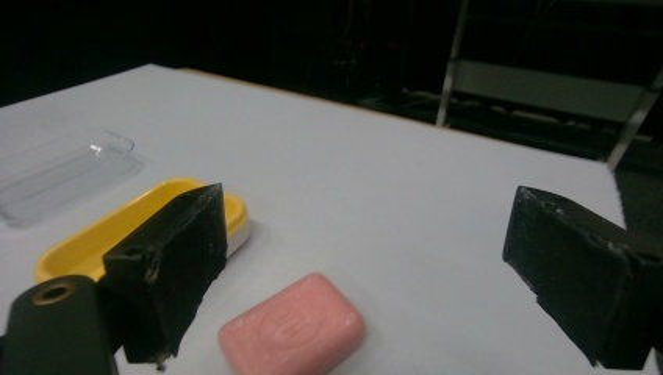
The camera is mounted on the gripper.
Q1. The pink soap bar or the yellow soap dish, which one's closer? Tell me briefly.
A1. It's the pink soap bar.

